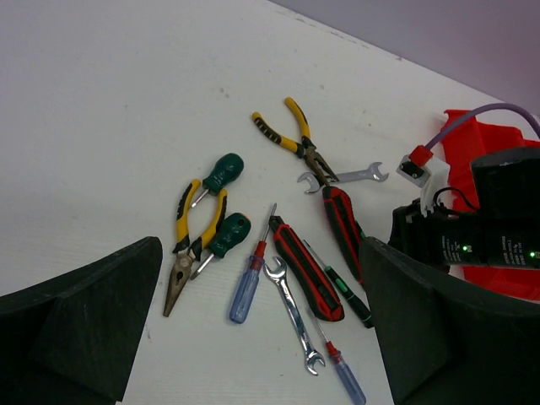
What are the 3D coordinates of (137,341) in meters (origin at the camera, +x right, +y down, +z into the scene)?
(-0.052, 0.051, 0.126)

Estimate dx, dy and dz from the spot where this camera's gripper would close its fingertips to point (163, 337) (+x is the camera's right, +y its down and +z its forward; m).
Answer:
(-0.110, 0.122, 0.198)

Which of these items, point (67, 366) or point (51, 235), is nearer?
point (67, 366)

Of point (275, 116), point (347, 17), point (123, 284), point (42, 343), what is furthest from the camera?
point (347, 17)

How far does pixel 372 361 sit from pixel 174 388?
0.250 meters

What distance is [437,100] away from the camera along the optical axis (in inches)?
26.72

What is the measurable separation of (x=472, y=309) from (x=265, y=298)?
13.86 inches

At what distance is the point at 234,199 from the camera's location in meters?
0.432

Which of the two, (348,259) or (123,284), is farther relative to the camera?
(348,259)

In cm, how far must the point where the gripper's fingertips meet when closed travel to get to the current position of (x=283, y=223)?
28.6

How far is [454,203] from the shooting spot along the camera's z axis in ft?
1.912

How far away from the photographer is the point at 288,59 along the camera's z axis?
0.559 meters

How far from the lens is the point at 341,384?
1.320 ft

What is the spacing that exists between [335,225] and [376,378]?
0.670ft

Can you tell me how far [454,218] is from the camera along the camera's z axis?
1.175ft

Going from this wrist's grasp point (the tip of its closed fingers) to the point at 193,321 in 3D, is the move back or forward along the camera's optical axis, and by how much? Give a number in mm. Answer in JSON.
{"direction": "forward", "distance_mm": 215}

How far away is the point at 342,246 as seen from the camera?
1.492 feet

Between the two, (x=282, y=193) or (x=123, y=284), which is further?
(x=282, y=193)

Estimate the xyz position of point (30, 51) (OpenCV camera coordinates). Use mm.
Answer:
(-295, -191, 398)

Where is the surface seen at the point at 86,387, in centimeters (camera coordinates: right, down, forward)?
(-5.2, 5.0, 9.0)

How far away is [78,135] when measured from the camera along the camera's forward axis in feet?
1.264

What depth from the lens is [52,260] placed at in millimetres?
334

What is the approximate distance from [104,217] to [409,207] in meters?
0.348

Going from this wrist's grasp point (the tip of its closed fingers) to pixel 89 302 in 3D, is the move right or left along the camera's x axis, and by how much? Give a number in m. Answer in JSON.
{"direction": "left", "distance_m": 0.045}

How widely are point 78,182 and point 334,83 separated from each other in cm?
43.4

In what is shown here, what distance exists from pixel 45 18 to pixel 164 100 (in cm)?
17.9

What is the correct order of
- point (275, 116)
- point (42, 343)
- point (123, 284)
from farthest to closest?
1. point (275, 116)
2. point (123, 284)
3. point (42, 343)
